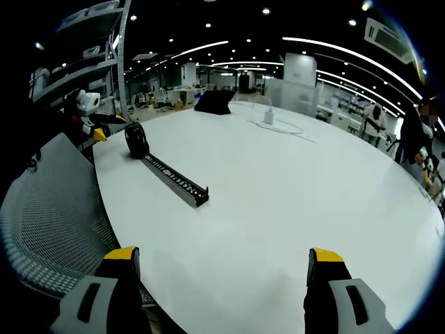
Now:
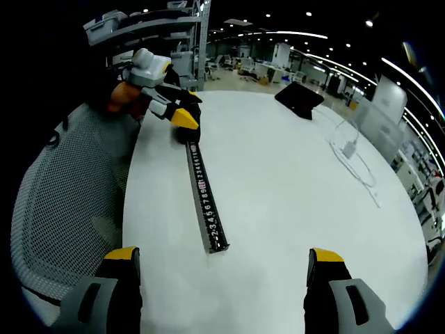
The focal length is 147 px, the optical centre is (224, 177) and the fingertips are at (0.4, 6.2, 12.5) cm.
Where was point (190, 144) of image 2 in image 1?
[144, 156]
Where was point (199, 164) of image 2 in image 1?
[158, 163]
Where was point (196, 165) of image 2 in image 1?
[158, 166]
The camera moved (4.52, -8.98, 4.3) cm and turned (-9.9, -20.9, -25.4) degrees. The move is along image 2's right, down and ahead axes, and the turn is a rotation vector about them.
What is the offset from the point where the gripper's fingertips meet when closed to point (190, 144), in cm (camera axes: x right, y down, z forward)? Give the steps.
In image 1: (144, 156)
Lens distortion: too large to triangulate
Depth by eye ~ 29.0 cm
Right of the camera ~ -7.0 cm
Down from the camera ~ -6.7 cm
Offset = (right, down, depth) - fingertips = (-7.0, -6.7, 29.0) - (0.4, 6.2, 12.5) = (-7.4, -12.9, 16.5) cm
Between the fingers? no
